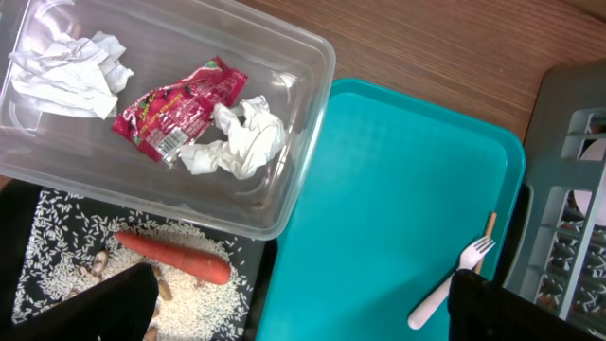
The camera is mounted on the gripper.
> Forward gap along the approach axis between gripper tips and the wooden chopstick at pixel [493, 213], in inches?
Estimated 11.1 inches.
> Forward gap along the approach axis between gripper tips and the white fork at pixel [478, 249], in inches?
Estimated 10.2 inches.
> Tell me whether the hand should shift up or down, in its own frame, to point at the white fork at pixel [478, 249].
In the gripper's own frame, the vertical direction toward the white fork at pixel [478, 249] is down.
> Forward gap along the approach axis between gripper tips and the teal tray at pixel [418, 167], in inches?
Estimated 11.5 inches.
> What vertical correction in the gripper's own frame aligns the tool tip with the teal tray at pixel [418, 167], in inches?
The TCP, moving up or down in the gripper's frame to center on the teal tray at pixel [418, 167], needs to go 3.9 inches down.
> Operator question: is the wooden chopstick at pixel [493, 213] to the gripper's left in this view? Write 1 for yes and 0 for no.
0
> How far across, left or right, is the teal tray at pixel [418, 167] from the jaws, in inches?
That's 5.9 inches to the right.
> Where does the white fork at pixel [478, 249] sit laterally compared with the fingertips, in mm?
It comes to 239 millimeters to the right.
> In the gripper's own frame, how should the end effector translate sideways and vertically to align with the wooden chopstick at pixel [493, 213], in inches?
Shift 10.3 inches to the right and 6.5 inches down.
